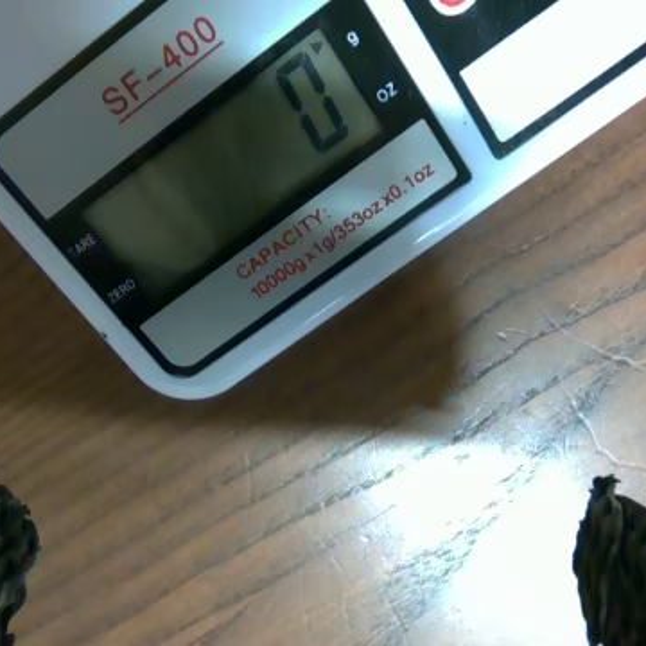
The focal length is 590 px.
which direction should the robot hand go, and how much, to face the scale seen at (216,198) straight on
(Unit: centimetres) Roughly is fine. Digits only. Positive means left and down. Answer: (2, -5)
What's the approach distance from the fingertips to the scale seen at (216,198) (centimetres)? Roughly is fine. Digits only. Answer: 3
